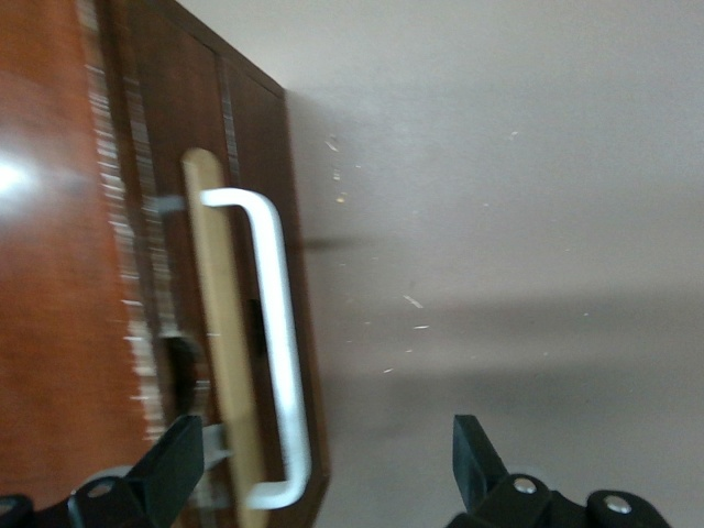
the white bar handle @ <281, 331> alignment move from the gripper's centerline: Left 2.5 centimeters / up 2.9 centimeters
tool tip to the white bar handle @ <281, 331> along axis: 4.2 centimeters
